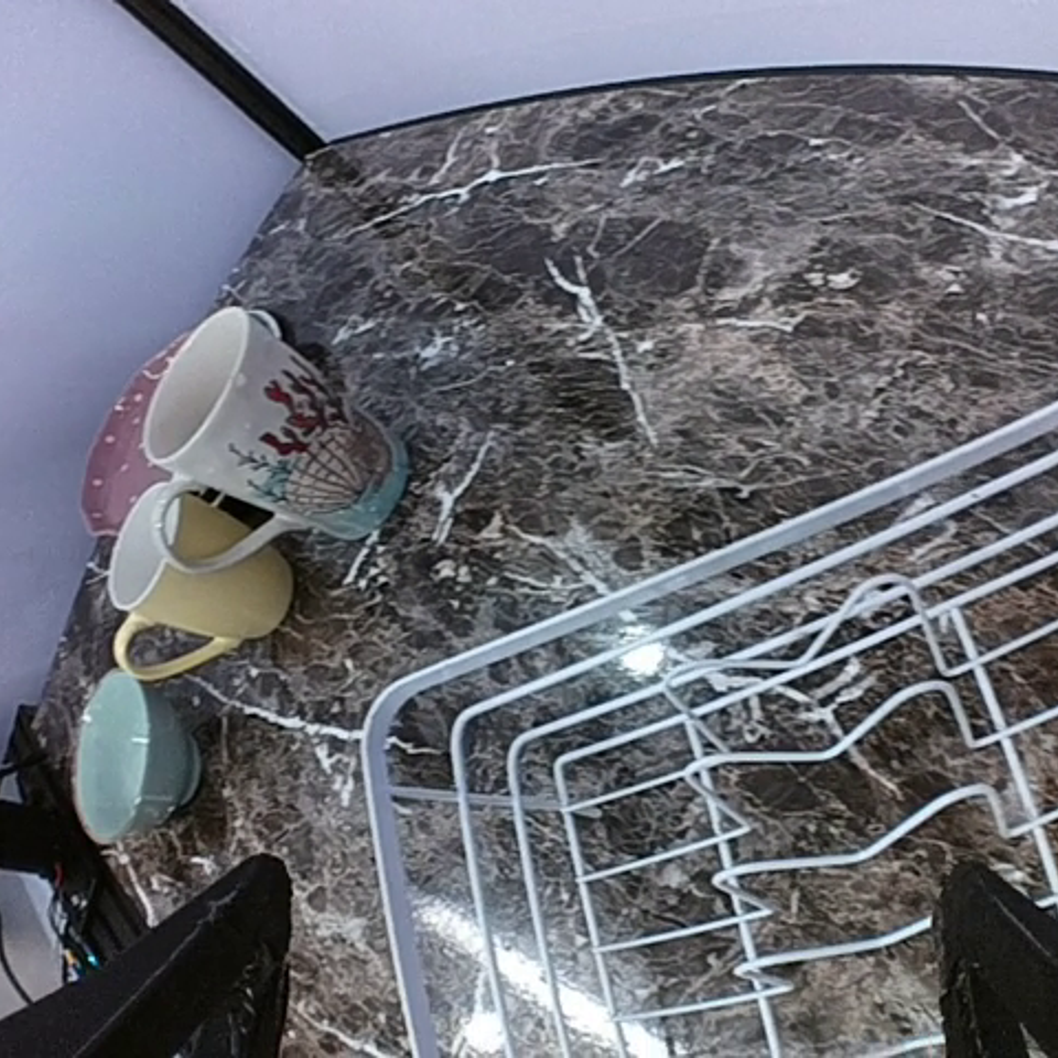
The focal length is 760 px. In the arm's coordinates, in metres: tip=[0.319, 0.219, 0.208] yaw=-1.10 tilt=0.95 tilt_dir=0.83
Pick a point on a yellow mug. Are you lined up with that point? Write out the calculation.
Yellow mug: at (232, 605)
Going straight down, the gripper lands at: (851, 864)
Error right in the image ≈ -0.333 m
Error up in the image ≈ 0.139 m
Image right, in the arm's axes = (cos(yaw), sin(yaw)) = (cos(-1.10), sin(-1.10)) = (0.454, -0.891)
Image up, in the arm's axes = (-sin(yaw), cos(yaw)) = (0.891, 0.454)
Move = error right * image right + error up * image up = -0.333 * (0.454, -0.891) + 0.139 * (0.891, 0.454) = (-0.027, 0.360) m
Target = tip + move = (0.319, 0.219) + (-0.027, 0.360) = (0.292, 0.579) m
Length of the move = sqrt((-0.027)^2 + 0.360^2) = 0.361 m
Lined up (within 0.02 m)? 0.361 >= 0.02, so no
